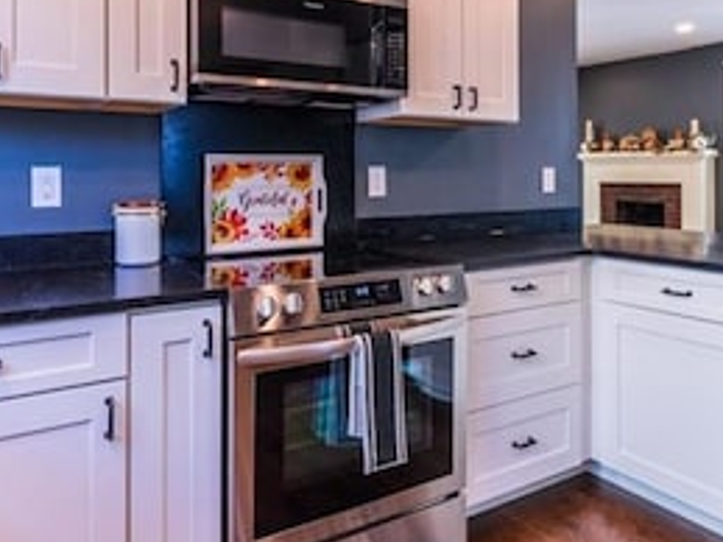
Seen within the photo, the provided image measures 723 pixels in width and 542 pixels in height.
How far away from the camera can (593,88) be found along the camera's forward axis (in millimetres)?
8163

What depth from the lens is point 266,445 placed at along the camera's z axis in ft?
6.09

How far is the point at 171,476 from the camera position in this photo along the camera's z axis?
1.79m

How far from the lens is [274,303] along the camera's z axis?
1811 mm

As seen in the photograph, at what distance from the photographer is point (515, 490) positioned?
255 cm

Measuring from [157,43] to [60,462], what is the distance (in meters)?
1.13

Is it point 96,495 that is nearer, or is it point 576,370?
point 96,495

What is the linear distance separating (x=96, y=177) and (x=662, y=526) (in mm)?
2239

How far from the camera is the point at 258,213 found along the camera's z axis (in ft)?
7.97

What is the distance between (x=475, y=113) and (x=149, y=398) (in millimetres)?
1613

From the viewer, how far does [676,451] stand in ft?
8.08

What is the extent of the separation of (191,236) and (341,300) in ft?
2.18

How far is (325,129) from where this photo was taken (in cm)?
255

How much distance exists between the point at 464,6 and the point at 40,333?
1.90m

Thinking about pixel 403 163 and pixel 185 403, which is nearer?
pixel 185 403

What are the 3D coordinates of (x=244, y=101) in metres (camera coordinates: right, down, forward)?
(-0.40, -0.59, 2.32)

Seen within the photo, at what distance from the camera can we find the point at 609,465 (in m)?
2.73

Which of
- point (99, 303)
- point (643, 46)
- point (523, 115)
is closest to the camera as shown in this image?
point (99, 303)

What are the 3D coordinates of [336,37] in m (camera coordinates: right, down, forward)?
(-0.08, -0.77, 2.17)

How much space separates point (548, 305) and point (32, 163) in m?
1.80

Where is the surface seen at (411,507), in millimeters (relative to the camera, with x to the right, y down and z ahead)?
(152, 694, 2169)

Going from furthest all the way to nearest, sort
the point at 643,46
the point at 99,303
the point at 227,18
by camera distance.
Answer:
the point at 643,46 → the point at 227,18 → the point at 99,303
